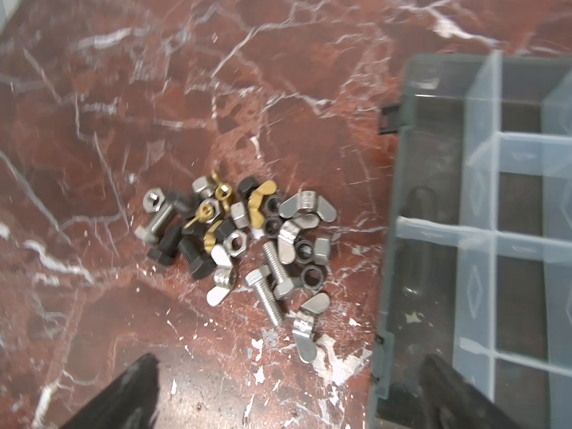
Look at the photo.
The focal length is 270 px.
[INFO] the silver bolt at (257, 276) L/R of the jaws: left
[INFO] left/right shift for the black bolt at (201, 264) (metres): 0.084 to the left
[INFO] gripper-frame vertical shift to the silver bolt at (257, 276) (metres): 0.069 down
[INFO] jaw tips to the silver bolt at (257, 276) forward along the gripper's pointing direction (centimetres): 13.0
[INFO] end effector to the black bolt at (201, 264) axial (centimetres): 14.4
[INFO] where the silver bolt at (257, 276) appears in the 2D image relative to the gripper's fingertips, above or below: above
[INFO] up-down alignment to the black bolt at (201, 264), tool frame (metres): 0.068 down
